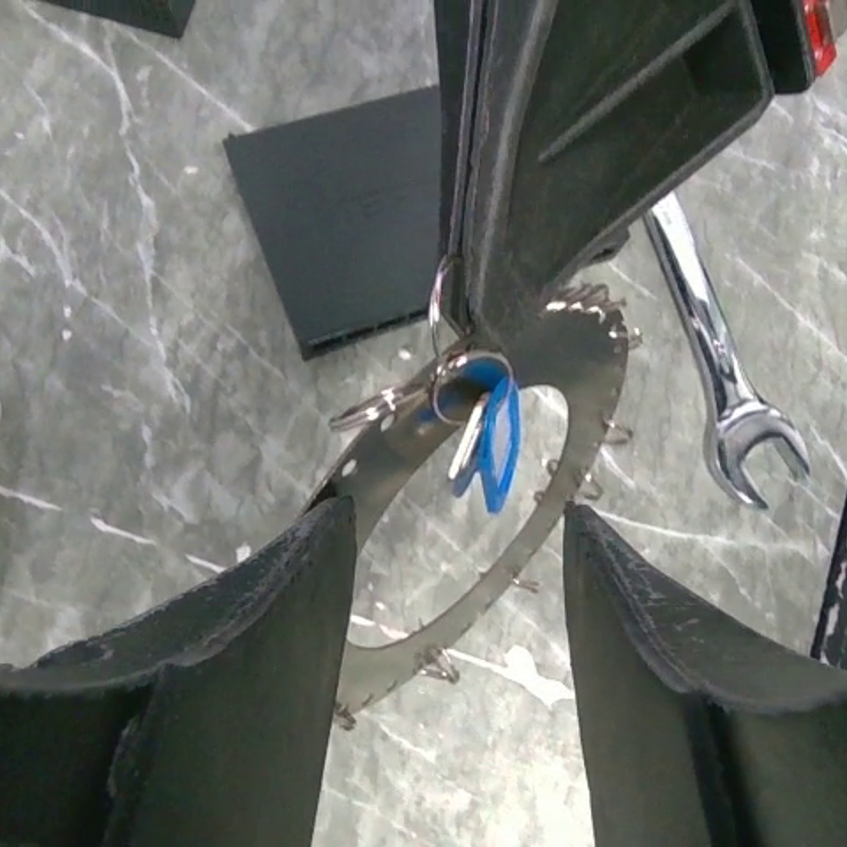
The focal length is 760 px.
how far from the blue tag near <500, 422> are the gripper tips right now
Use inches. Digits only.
1
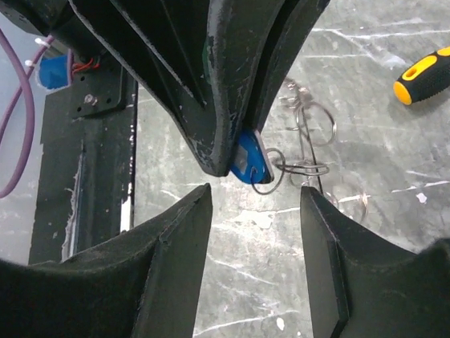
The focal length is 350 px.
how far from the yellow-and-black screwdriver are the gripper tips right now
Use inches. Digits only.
7
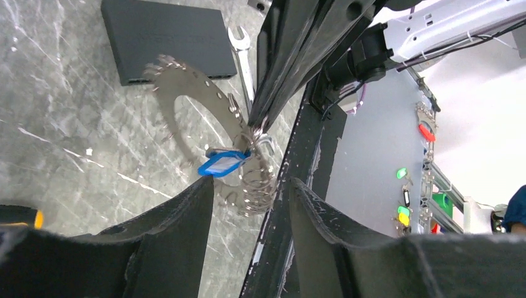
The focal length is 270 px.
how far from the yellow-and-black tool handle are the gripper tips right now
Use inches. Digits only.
9
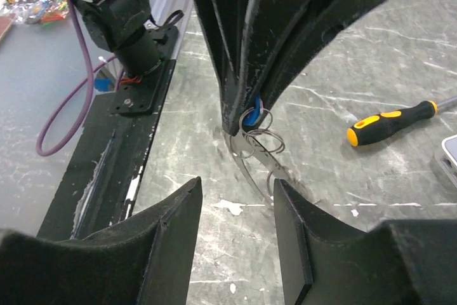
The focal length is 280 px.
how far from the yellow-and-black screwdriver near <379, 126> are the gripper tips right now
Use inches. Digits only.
8
